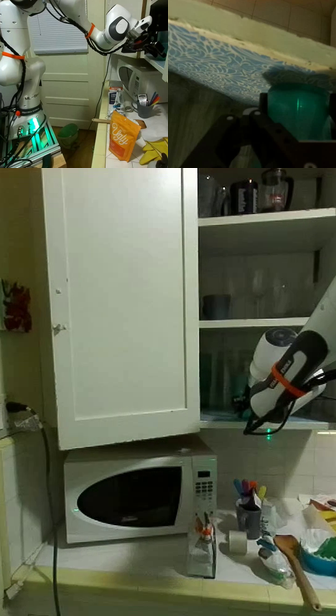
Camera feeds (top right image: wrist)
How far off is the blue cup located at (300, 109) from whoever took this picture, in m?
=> roughly 0.141 m
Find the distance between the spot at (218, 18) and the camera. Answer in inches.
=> roughly 4.8 in
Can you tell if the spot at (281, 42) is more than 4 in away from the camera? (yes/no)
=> yes
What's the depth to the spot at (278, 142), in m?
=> roughly 0.085 m
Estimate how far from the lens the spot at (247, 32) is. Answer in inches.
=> roughly 4.8 in
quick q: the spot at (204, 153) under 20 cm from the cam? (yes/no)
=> yes
